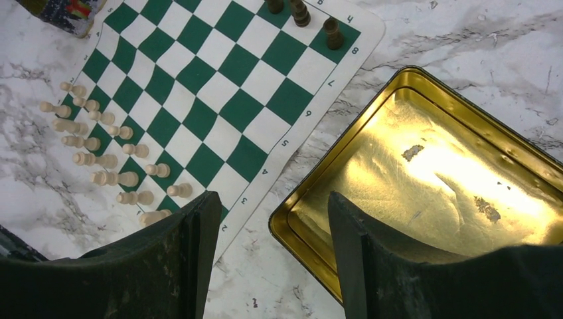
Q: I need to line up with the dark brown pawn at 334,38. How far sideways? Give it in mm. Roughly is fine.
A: right: 53 mm
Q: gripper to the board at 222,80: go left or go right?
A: left
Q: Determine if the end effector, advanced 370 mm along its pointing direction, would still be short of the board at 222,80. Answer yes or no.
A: no
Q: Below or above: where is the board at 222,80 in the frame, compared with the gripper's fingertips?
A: above
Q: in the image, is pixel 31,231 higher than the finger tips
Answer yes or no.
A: no
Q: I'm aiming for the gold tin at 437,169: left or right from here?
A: right
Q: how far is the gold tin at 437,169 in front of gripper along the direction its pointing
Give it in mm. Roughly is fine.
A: 68 mm
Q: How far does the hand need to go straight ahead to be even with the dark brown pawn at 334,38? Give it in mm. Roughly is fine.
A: 174 mm
